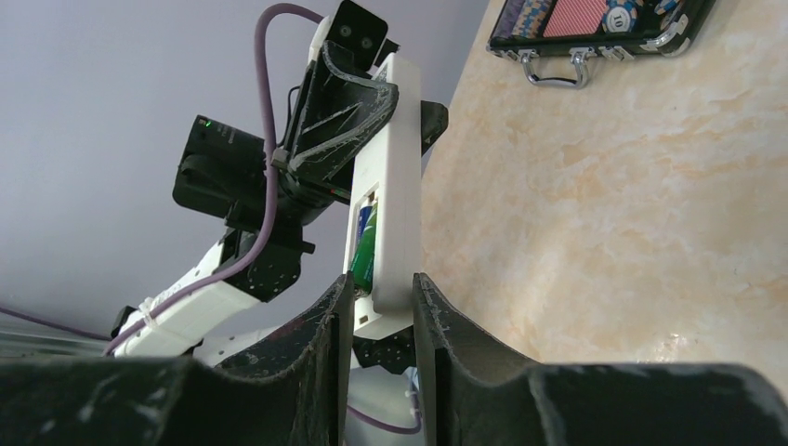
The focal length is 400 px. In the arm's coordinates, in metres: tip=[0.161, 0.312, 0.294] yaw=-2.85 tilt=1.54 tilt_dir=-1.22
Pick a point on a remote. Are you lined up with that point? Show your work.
Remote: pixel (398, 177)
Going straight down, the gripper lands at: (753, 383)
Offset right in the image ≈ 0.006 m, ignoring height (the point only appears left of the landing spot because of the viewpoint)
Offset up in the image ≈ 0.048 m
Image right, in the arm's axes = (cos(yaw), sin(yaw)) = (cos(-2.85), sin(-2.85)) = (-0.958, -0.287)
Image up, in the arm's axes = (-sin(yaw), cos(yaw)) = (0.287, -0.958)
Move = offset right × image right + offset up × image up = 0.006 × (-0.958, -0.287) + 0.048 × (0.287, -0.958) = (0.008, -0.048) m
Target = tip + move = (0.161, 0.312) + (0.008, -0.048) = (0.169, 0.264) m
Length of the move = √(0.008² + (-0.048)²) = 0.049 m
Lined up (within 0.02 m)? 0.049 ≥ 0.02, so no
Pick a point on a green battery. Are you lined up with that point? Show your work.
Green battery: pixel (362, 252)
Going straight down, the gripper lands at: (753, 383)
Offset right in the image ≈ -0.009 m
Offset up in the image ≈ 0.016 m
Image right, in the arm's axes = (cos(yaw), sin(yaw)) = (cos(-2.85), sin(-2.85)) = (-0.958, -0.287)
Image up, in the arm's axes = (-sin(yaw), cos(yaw)) = (0.287, -0.958)
Move = offset right × image right + offset up × image up = -0.009 × (-0.958, -0.287) + 0.016 × (0.287, -0.958) = (0.013, -0.013) m
Target = tip + move = (0.161, 0.312) + (0.013, -0.013) = (0.174, 0.299) m
Length of the move = √(0.013² + (-0.013)²) = 0.018 m
Lined up (within 0.02 m)? 0.018 < 0.02, so yes
